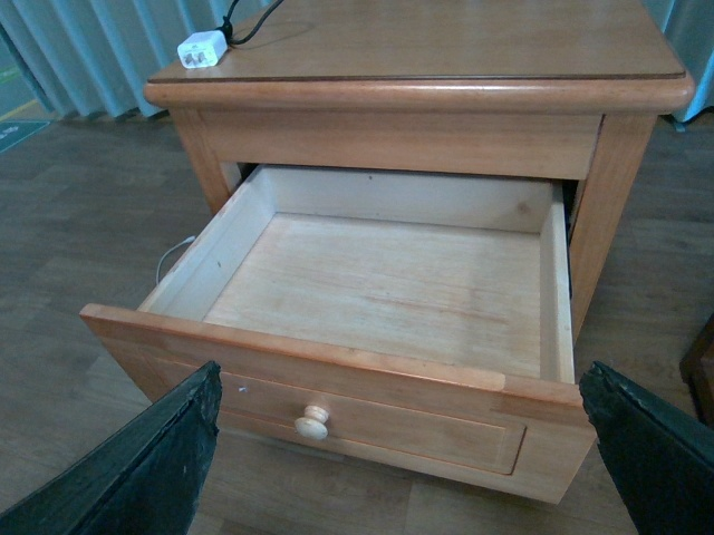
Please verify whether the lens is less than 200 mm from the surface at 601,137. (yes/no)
No

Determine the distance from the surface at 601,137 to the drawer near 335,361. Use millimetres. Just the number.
280

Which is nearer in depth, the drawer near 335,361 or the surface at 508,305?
drawer near 335,361

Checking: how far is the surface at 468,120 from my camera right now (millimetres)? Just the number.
378

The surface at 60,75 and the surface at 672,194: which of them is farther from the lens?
surface at 60,75

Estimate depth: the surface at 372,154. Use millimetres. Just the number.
429

